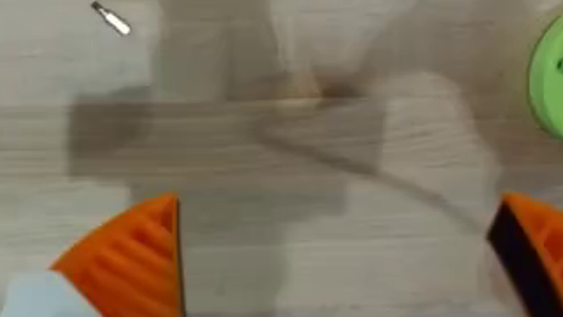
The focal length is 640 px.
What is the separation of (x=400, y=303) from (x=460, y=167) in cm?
9.4

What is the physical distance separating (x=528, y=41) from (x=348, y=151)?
128mm

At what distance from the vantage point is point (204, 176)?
38.1 centimetres

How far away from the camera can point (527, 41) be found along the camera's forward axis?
42.5 centimetres

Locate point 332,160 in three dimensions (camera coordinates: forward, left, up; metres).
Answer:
(0.400, -0.030, -0.002)

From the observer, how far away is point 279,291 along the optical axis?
40.2cm

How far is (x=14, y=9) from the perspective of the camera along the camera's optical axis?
0.342m

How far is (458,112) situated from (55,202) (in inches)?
9.93

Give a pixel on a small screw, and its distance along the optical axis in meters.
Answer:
(111,20), 0.356 meters

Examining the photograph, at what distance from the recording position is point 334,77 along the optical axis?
1.300 ft

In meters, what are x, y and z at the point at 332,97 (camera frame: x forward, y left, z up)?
(0.396, -0.029, 0.036)

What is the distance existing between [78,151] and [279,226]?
0.429 feet

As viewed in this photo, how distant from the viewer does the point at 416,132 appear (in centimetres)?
41.7

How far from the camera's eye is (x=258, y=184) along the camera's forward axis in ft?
1.280

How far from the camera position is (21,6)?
34.3 centimetres
